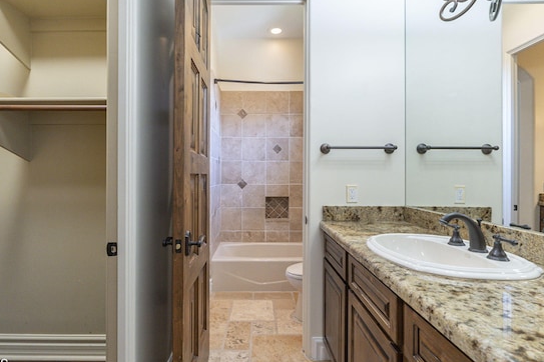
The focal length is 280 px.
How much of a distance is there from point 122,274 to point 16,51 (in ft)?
4.94

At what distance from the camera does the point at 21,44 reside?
1.53m

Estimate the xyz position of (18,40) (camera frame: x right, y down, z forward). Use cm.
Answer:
(-146, -81, 150)

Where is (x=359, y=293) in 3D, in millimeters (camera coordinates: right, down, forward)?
(362, 471, 1224)

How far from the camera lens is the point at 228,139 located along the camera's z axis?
3553 millimetres

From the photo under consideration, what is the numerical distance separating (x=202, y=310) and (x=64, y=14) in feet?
6.31

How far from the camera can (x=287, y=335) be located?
2.11 meters

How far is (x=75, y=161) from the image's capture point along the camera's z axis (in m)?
1.68

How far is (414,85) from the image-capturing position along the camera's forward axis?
1.78 metres

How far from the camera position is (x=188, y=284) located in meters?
1.19

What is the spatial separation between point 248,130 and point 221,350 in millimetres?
2447

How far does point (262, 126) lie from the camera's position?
141 inches

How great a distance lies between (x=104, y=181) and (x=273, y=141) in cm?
224

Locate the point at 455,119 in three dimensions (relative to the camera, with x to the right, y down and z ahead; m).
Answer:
(0.97, -0.33, 1.54)

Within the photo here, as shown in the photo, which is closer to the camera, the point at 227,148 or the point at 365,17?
the point at 365,17

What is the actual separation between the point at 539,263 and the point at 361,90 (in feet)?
4.03

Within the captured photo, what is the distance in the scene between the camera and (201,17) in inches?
56.9

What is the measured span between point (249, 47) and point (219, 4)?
67.1 inches

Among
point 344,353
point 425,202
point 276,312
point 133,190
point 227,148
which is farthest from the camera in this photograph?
point 227,148

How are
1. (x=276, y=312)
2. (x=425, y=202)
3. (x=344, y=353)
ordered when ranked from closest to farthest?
(x=344, y=353) → (x=425, y=202) → (x=276, y=312)

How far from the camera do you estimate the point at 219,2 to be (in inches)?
69.2

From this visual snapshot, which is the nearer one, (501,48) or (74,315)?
(501,48)

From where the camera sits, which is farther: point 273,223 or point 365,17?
point 273,223
